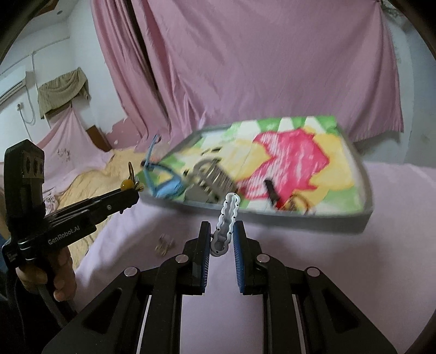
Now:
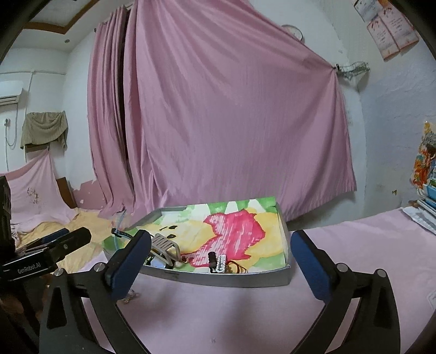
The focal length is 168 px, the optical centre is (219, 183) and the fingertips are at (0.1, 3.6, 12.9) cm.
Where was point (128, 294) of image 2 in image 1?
[165, 244]
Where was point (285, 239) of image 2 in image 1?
[357, 169]
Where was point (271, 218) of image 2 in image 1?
[334, 141]
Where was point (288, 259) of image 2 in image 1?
[368, 201]
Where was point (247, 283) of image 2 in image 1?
[320, 227]
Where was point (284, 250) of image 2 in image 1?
[356, 183]
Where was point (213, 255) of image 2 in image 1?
[270, 185]
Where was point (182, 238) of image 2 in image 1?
[229, 161]
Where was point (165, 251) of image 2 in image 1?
[211, 180]
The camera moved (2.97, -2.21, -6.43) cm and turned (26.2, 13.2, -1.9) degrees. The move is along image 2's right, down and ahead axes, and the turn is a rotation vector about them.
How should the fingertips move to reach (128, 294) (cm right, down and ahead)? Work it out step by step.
In image 1: (165, 244)
Lens distortion: too large to triangulate
Depth ≈ 18.2 cm
Right of the camera ≈ -13.7 cm
Down from the camera ≈ 16.7 cm
Offset = (right, down, depth) − fingertips = (-13.7, 16.7, 18.2) − (0.1, 3.6, 12.9) = (-13.8, 13.1, 5.3) cm
Is that point where the fingertips would close? no
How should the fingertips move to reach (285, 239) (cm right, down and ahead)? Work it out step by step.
In image 1: (357, 169)
Lens distortion: too large to triangulate
Depth ≈ 25.8 cm
Right of the camera ≈ 11.3 cm
Down from the camera ≈ 9.5 cm
Offset = (right, down, depth) − fingertips = (11.3, 9.5, 25.8) − (0.1, 3.6, 12.9) = (11.2, 5.9, 12.9) cm
Is that point where the fingertips would close? no
